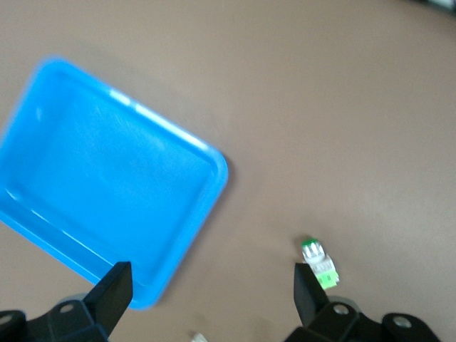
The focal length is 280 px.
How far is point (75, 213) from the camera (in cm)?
43.6
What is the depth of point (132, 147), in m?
0.424
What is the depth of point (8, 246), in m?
0.453
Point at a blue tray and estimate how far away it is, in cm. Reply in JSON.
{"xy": [107, 184], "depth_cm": 42.9}
